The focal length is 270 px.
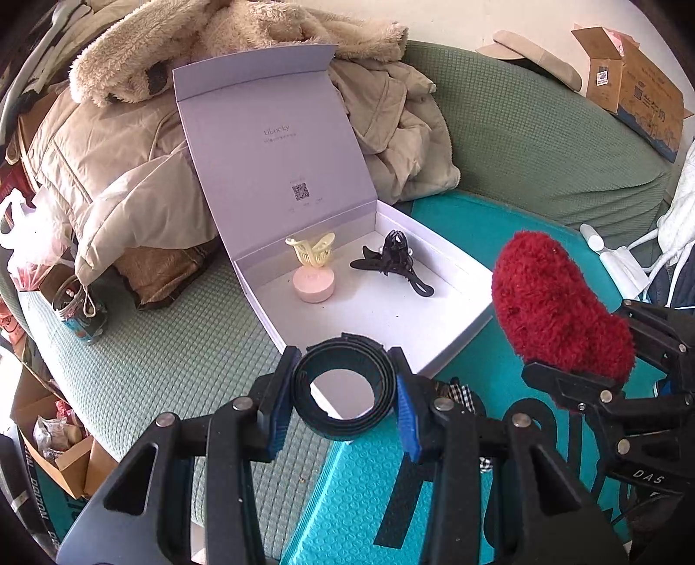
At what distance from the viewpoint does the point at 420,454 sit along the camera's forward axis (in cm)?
6.4

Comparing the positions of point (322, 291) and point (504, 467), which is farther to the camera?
point (322, 291)

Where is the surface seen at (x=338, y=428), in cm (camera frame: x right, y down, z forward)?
(-0.2, 5.7, 9.2)

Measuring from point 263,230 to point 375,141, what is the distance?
0.828 feet

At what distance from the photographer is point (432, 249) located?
33.4 cm

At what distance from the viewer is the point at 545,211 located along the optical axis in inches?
20.34

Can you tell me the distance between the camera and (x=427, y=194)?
481 millimetres

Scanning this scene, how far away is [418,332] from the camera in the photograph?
28.8cm

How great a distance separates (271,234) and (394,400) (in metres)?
0.263

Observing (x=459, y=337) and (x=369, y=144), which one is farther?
(x=369, y=144)

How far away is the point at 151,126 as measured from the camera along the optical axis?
9.51 inches

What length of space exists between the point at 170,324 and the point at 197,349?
2.48 inches

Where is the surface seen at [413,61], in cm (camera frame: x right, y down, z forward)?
(14.7, -45.5, 40.5)

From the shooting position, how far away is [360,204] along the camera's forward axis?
0.371m

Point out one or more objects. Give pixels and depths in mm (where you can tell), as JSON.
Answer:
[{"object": "box", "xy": [461, 257], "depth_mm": 300}, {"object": "coiled black band", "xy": [344, 387]}]

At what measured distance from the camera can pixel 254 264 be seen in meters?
0.316

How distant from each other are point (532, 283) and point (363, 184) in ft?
1.019
